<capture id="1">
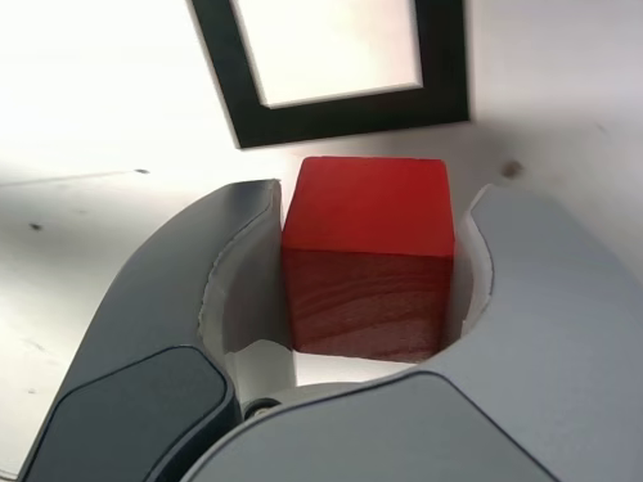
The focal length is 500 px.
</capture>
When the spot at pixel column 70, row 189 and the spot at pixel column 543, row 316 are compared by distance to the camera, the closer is the spot at pixel column 543, row 316.
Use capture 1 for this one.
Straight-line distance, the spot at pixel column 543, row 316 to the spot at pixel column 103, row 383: six centimetres.
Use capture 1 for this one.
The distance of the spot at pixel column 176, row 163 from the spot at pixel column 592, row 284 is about nineteen centimetres.
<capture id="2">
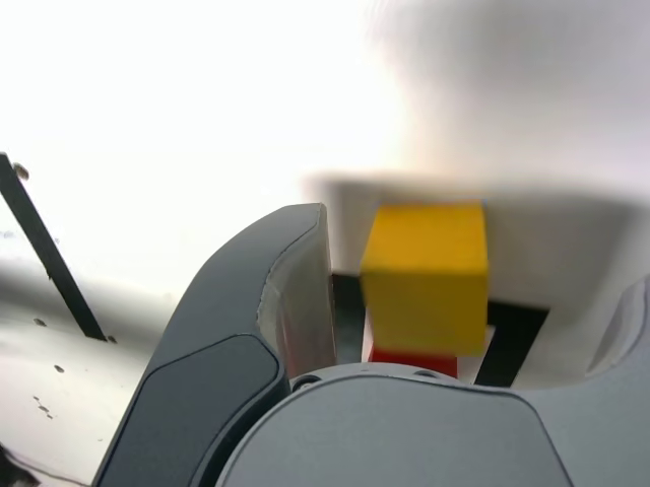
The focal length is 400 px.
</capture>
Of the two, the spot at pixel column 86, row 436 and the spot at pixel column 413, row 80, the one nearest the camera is the spot at pixel column 413, row 80.
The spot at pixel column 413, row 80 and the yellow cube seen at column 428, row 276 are six centimetres apart.
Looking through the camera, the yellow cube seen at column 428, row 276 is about twelve centimetres away.
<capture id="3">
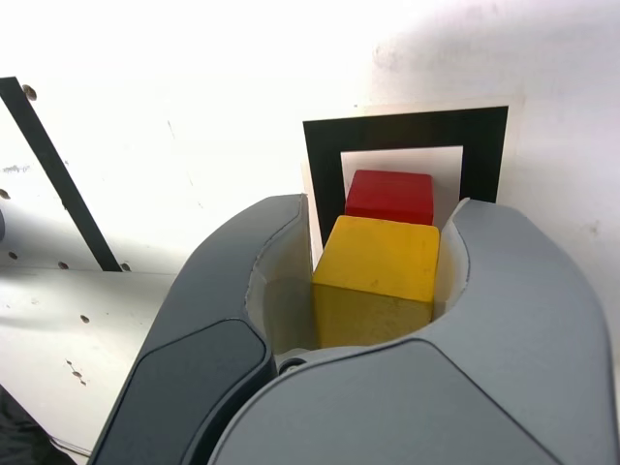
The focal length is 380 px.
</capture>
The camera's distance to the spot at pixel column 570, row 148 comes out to seventeen centimetres.
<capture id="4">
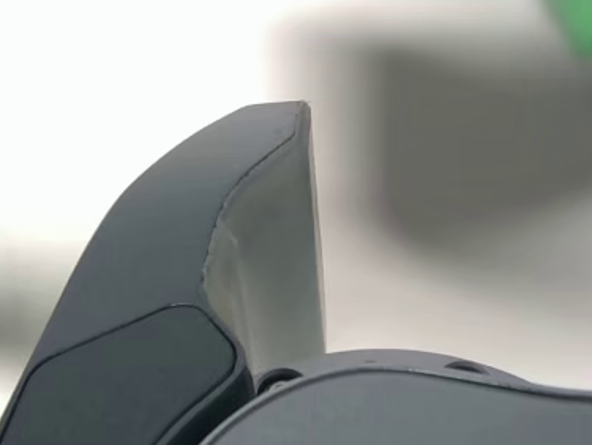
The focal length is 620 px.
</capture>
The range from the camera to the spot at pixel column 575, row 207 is twenty-three centimetres.
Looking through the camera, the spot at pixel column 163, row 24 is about twenty-one centimetres away.
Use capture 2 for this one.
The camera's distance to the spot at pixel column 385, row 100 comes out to fourteen centimetres.
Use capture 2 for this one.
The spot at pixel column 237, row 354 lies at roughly seven centimetres from the camera.
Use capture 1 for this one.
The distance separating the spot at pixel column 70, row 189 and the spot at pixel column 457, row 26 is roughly twenty centimetres.
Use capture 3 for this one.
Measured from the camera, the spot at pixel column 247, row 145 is twenty-one centimetres away.
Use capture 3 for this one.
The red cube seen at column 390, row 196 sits eighteen centimetres from the camera.
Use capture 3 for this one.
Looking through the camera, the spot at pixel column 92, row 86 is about twenty-one centimetres away.
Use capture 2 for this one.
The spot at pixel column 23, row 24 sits sixteen centimetres from the camera.
